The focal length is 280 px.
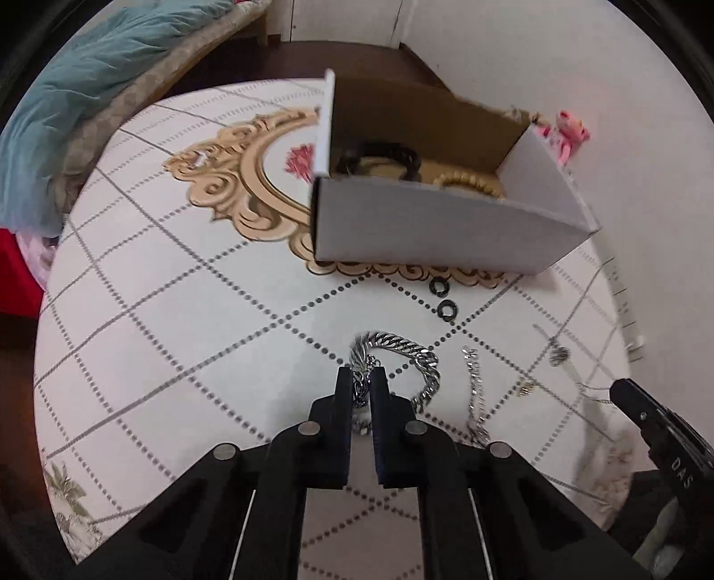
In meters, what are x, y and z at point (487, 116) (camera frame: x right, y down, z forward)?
(0.108, -0.155, 0.170)

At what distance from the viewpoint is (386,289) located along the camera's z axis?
6.53 inches

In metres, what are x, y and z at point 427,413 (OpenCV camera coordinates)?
(0.039, 0.062, 0.142)

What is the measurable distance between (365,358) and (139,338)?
0.139 m

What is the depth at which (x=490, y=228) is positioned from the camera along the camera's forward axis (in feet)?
0.440

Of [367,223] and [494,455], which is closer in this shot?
[494,455]

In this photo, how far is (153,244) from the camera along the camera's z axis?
0.491 feet

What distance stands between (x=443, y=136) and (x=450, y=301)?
14.4 cm

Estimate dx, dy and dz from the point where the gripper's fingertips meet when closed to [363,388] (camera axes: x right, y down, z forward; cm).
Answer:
(0.3, 1.0, 0.8)

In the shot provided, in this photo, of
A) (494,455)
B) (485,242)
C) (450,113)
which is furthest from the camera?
(450,113)

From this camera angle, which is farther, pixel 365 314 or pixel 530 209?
pixel 365 314

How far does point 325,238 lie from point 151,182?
17.6 cm

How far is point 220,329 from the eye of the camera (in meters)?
0.140

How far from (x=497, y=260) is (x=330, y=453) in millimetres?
162

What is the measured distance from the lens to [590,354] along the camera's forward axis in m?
0.178

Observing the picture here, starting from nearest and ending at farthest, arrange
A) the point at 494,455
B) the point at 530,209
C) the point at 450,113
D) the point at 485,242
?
the point at 494,455
the point at 530,209
the point at 485,242
the point at 450,113

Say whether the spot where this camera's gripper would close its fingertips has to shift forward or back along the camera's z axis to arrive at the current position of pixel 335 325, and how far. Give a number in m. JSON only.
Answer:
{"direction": "forward", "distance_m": 0.022}

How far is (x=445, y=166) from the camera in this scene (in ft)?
0.717

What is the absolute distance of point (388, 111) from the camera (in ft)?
0.569

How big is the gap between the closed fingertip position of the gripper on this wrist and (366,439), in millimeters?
37

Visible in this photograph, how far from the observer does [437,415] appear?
14.3cm

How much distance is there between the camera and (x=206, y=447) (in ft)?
0.377

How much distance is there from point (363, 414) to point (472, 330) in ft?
0.286

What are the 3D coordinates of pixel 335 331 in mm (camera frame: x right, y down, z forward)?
(-13, 16, 151)

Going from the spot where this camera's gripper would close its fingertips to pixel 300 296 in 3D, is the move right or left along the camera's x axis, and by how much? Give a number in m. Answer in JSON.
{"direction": "left", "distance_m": 0.033}

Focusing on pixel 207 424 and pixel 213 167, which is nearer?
pixel 207 424

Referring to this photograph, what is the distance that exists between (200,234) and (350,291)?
10.9cm
